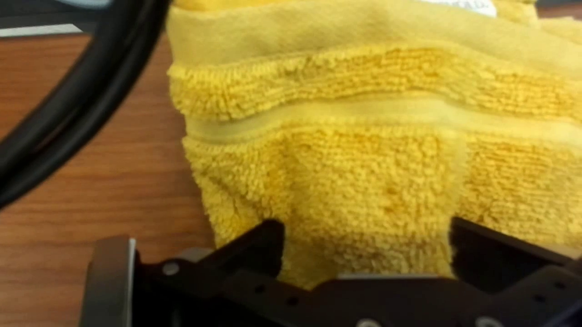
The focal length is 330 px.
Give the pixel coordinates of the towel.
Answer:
(373,172)

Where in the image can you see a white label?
(474,6)

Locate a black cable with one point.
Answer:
[86,91]

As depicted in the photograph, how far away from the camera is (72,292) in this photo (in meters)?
0.17

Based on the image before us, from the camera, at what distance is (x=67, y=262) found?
169 millimetres
